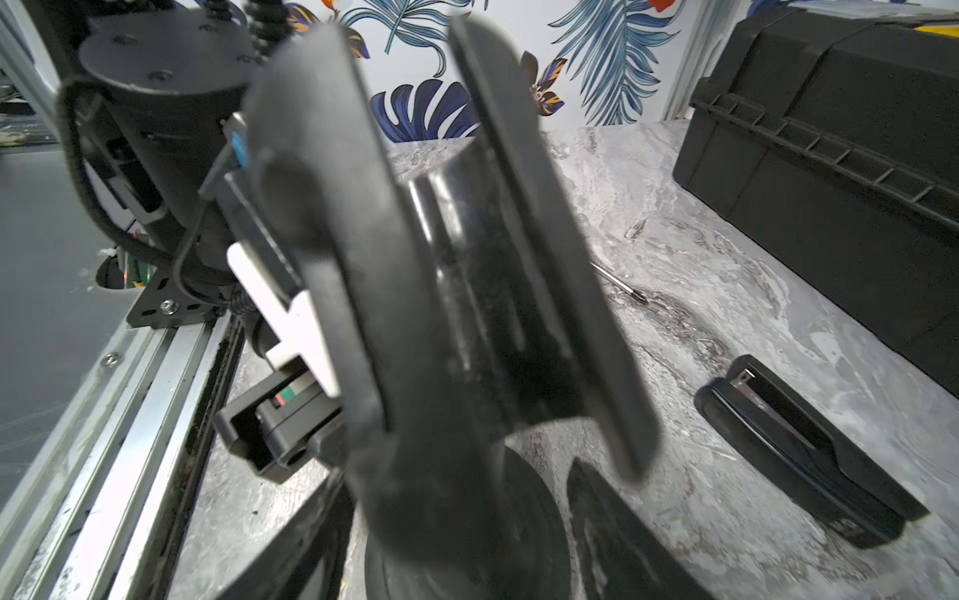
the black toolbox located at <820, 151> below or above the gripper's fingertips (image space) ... above
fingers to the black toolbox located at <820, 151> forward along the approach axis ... 262 mm
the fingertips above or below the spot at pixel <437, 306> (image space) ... below
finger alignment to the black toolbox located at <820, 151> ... right: 317 mm; up: 60 mm
